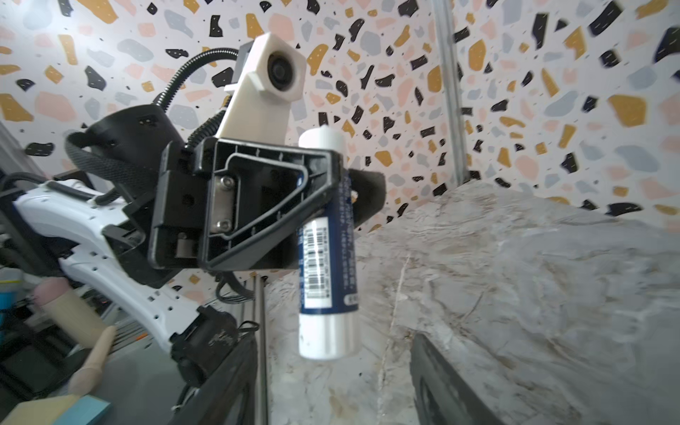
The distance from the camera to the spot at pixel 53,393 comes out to 561mm.
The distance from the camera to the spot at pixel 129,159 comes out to 170mm.
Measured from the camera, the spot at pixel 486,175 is 735mm away.
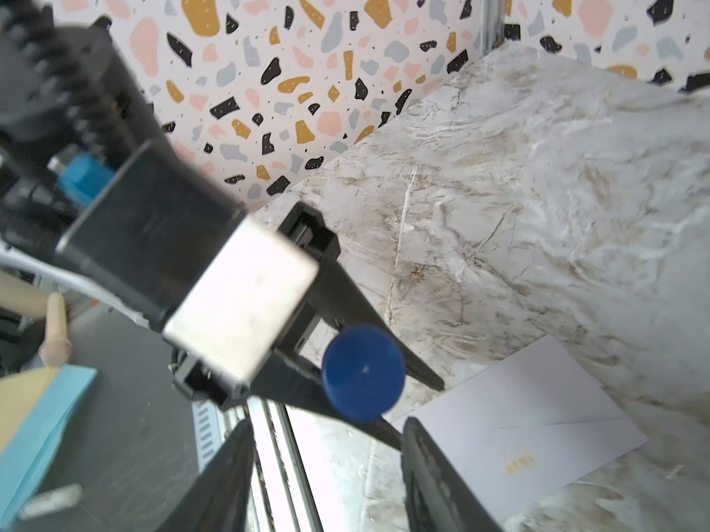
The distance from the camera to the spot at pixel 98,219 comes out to 55mm.
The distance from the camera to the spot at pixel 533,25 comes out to 634mm.
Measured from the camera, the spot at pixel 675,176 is 419mm away.
